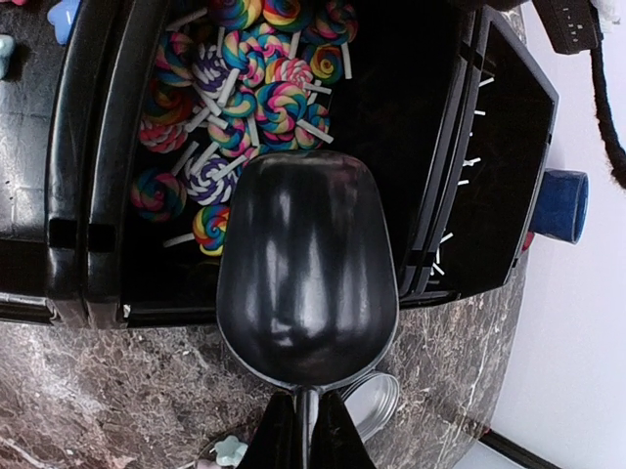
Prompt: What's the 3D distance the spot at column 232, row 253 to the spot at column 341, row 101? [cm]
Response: 10.6 cm.

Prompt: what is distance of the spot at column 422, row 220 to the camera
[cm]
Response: 12.7 cm.

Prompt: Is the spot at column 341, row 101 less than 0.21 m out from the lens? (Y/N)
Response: Y.

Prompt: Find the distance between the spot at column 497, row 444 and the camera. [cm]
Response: 61.1 cm.

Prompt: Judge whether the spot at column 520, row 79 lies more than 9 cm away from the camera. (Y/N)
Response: Y.

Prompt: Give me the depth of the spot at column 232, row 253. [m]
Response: 0.103 m.

